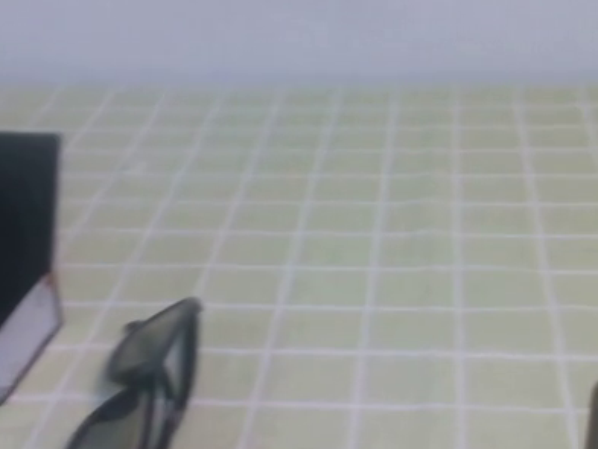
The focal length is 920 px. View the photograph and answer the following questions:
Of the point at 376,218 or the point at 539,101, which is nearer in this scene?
the point at 376,218

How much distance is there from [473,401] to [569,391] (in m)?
0.043

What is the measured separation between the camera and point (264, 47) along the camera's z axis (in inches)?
29.50

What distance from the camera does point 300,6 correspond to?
2.390 ft

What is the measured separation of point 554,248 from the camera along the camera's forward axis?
0.512m

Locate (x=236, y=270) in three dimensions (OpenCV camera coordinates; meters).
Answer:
(-0.035, 0.026, 0.514)

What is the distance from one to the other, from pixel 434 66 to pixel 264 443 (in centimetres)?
42.1

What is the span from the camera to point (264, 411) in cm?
41.4

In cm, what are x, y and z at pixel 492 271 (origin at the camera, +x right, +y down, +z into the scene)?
(10.4, 2.6, 49.7)

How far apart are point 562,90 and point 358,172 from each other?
0.200 metres

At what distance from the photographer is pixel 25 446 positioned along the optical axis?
40.4 cm

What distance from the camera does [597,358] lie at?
0.430 meters

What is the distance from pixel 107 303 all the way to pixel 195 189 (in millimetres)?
131

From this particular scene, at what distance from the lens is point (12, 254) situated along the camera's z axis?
0.454 metres

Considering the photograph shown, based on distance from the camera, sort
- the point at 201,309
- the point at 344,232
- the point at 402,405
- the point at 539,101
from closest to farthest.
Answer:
1. the point at 402,405
2. the point at 201,309
3. the point at 344,232
4. the point at 539,101

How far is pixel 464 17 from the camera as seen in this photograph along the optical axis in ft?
2.340

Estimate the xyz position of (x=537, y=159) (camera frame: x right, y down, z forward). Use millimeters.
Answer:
(157, -43, 610)

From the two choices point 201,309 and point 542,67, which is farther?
point 542,67

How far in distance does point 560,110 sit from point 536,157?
82 mm

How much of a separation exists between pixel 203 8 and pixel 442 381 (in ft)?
1.389

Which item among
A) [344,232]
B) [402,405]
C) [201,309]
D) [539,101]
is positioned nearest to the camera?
[402,405]

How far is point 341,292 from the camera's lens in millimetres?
489

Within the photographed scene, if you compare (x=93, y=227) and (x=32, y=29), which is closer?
(x=93, y=227)
